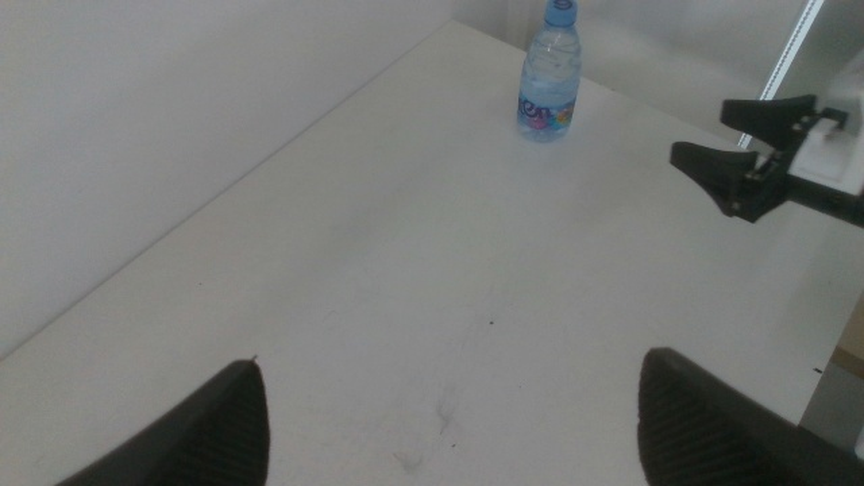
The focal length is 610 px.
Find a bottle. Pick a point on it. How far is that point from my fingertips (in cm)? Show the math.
Where the fingertips would meet: pixel (452, 402), depth ≈ 11.9 cm
Bottle: pixel (554, 60), depth ≈ 63.4 cm
Ahead = object depth - fingertip depth = 63.4 - 11.9 = 51.5 cm
Right of the fingertips ≈ 12.3 cm
Down from the fingertips ≈ -22.0 cm
Distance = sqrt(ahead^2 + right^2 + down^2) = sqrt(51.5^2 + 12.3^2 + (-22.0)^2) = 57.3 cm
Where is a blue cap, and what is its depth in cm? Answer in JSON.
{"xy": [562, 20], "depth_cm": 60.3}
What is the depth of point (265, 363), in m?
0.594
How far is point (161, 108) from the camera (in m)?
0.607
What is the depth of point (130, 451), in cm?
8.4
